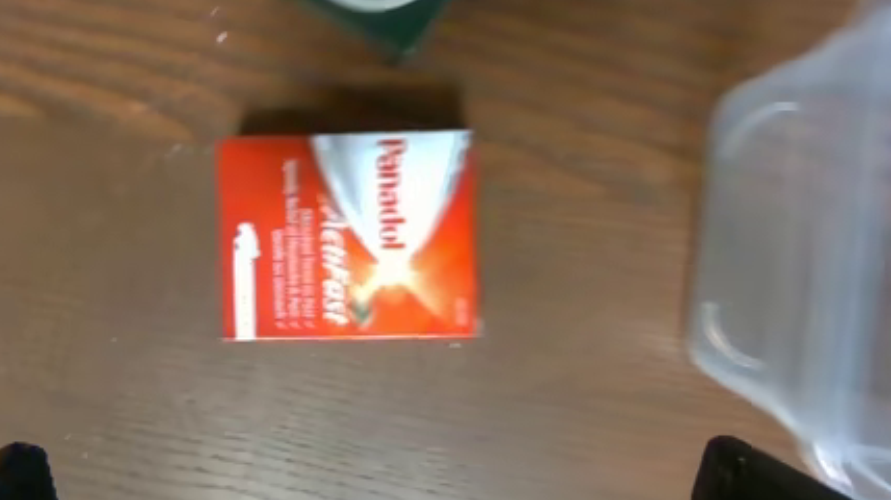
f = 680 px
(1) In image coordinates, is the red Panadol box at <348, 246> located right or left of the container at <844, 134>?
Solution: left
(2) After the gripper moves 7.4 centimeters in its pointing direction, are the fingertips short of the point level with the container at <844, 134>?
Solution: Yes.
